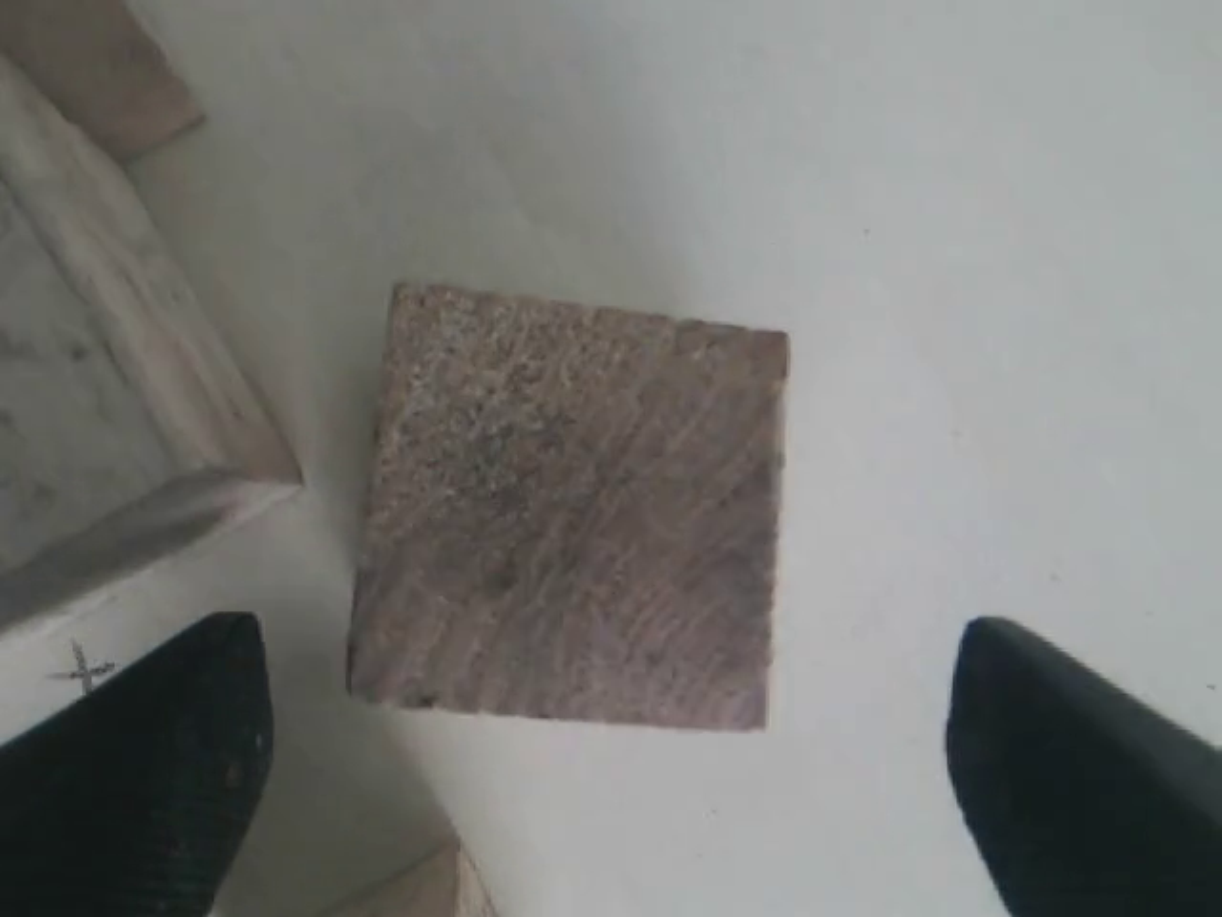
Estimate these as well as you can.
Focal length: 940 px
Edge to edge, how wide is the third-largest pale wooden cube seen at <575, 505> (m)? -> 0.049 m.
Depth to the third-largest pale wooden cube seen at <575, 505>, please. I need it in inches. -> 4.4 in.
